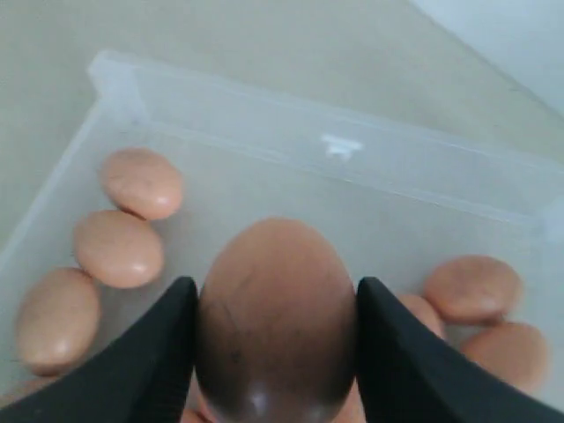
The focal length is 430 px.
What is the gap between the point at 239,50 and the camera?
1.241 feet

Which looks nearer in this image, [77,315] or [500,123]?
[77,315]

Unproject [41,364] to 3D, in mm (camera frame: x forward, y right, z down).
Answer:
(224, -122, 87)

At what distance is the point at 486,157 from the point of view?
273 mm

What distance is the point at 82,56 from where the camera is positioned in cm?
36.4

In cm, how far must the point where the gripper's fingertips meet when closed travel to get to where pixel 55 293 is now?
16.5

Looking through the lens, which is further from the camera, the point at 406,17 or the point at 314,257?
the point at 406,17

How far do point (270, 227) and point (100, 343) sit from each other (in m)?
0.202

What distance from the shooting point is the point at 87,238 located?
0.246 metres

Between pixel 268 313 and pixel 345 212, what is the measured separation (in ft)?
0.744

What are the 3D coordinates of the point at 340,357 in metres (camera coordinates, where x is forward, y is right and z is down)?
(0.096, 0.013, 0.036)

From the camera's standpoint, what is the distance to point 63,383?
0.225 feet

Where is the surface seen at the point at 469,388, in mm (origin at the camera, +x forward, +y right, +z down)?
(70, 30, 31)

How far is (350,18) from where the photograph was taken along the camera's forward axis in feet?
1.323

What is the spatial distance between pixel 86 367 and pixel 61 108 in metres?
0.313

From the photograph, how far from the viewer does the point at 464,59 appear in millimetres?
390

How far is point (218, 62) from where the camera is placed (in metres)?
0.371

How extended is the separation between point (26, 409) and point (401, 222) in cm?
28.1

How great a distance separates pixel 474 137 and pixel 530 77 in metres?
0.083

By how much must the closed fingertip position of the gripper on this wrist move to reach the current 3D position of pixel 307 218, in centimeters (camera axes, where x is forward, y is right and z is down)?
(19.0, 2.0, -1.4)

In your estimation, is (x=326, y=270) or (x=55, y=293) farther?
(x=55, y=293)

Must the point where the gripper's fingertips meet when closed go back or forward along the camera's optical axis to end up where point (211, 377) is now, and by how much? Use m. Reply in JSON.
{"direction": "back", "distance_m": 0.025}

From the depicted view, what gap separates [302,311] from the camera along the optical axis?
0.310 ft

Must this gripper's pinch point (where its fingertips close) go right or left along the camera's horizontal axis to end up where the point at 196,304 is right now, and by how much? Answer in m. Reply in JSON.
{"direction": "left", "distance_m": 0.020}

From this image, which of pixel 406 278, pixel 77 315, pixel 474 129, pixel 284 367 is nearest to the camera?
pixel 284 367

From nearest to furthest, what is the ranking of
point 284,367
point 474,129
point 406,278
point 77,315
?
point 284,367
point 77,315
point 406,278
point 474,129

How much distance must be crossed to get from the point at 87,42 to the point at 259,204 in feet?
0.686
